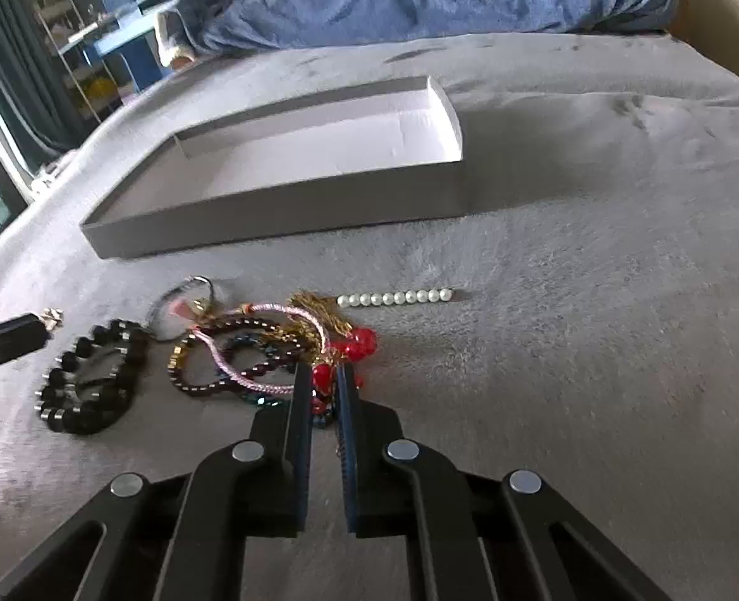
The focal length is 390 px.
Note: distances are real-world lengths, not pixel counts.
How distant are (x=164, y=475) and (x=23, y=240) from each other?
0.47 meters

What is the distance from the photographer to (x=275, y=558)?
0.11 metres

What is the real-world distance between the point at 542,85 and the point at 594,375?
37.8 cm

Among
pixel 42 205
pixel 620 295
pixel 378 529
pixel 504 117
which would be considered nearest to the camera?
pixel 378 529

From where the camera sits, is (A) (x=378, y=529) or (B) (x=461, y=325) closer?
(A) (x=378, y=529)

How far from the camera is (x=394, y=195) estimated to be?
0.698ft

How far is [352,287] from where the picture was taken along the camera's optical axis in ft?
0.66

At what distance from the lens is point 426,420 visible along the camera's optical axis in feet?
0.47

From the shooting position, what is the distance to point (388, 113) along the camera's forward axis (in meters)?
0.35

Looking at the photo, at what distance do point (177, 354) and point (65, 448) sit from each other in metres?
0.09

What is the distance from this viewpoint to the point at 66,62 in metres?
1.33

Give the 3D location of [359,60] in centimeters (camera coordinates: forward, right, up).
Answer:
(57.0, -0.6, 40.4)

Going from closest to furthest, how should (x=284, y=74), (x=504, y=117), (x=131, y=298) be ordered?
1. (x=131, y=298)
2. (x=504, y=117)
3. (x=284, y=74)

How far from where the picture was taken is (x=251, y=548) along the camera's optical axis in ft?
0.38

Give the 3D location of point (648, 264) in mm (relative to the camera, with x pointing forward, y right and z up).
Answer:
(168, 150, 17)

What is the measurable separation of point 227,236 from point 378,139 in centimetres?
15.7

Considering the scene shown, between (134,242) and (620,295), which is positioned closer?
(620,295)

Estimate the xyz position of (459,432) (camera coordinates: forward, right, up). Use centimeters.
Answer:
(13.7, 3.4, -4.9)

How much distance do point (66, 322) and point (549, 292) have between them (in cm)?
32.1

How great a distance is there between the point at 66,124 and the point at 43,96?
22.6 centimetres

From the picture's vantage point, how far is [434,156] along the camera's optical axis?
278 mm

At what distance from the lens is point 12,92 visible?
107.6cm

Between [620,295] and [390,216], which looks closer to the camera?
[620,295]
